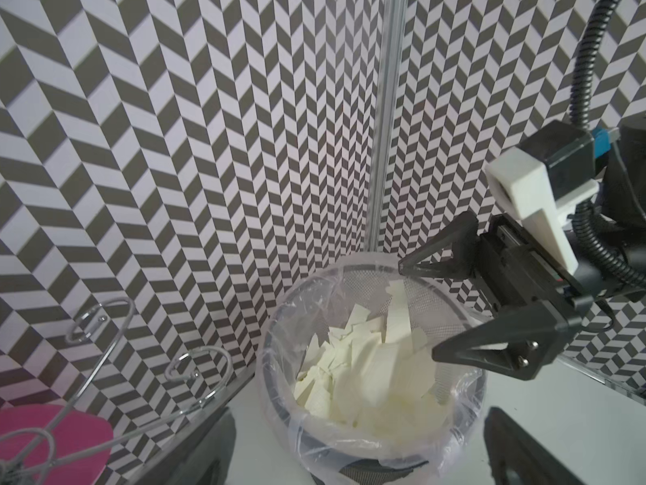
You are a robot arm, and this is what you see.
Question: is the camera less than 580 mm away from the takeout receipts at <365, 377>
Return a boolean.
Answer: True

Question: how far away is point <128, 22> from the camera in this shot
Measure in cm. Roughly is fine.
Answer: 27 cm.

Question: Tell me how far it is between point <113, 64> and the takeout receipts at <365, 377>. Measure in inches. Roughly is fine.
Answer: 16 in.

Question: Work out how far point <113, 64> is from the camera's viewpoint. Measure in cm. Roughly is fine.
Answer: 27 cm.

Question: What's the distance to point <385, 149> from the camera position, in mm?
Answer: 637 mm.

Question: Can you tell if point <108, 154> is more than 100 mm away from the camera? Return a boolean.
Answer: True

